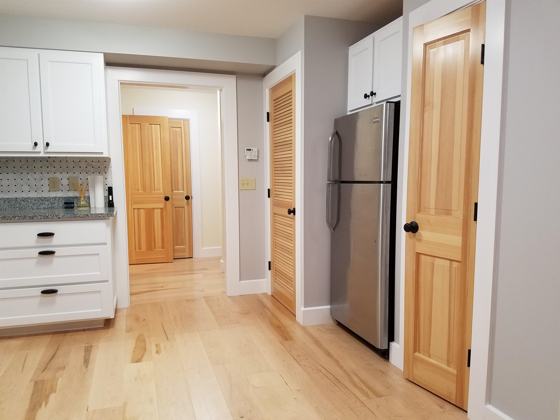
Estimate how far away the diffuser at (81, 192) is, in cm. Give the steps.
Edge pixels: (81, 182), (83, 208)
True span ≈ 23.1 cm
Span in pixels = sqrt((83 - 81)^2 + (208 - 182)^2) = 26 px
Focal length ≈ 420 px
Depth = focal length * true span / span in pixels = 420 * 23.1 / 26 = 373.2 cm
